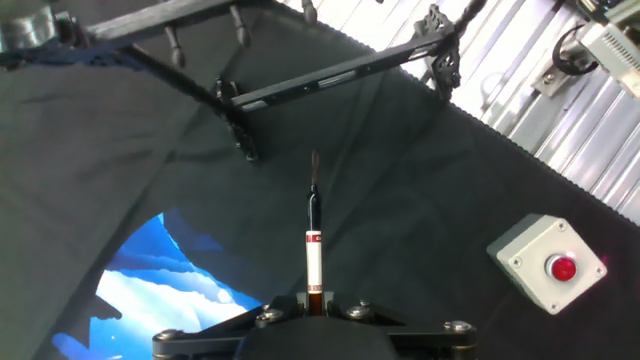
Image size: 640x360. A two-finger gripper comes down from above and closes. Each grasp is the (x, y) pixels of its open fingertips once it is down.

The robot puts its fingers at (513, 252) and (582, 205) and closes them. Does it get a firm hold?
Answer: No

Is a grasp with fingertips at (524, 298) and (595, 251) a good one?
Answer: Yes

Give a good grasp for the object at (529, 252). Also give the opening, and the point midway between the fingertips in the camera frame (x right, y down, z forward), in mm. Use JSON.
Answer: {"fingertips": [[519, 291], [584, 238]], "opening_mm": 90, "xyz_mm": [245, 96, 487]}

